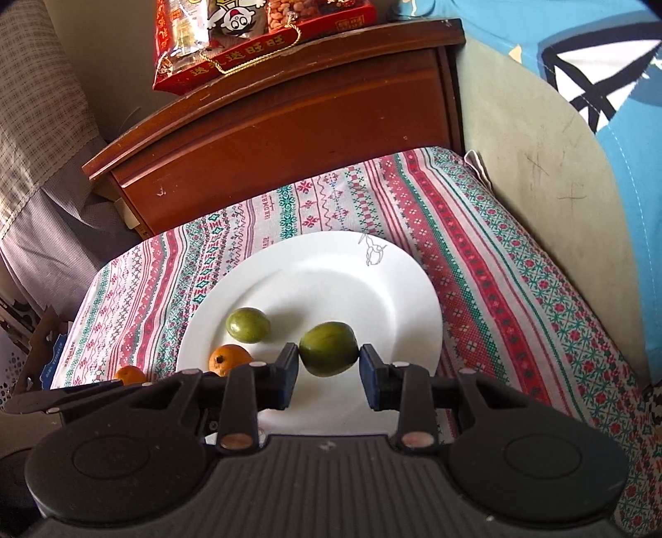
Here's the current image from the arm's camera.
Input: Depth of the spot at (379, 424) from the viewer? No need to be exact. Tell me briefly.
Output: Around 6in.
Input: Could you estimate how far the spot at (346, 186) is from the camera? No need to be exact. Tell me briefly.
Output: Close to 13in.
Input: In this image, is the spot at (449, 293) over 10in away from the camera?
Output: nope
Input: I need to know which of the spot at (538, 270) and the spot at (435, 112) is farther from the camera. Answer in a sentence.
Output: The spot at (435, 112) is deeper.
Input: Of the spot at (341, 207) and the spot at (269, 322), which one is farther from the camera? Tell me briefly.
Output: The spot at (341, 207), I'd say.
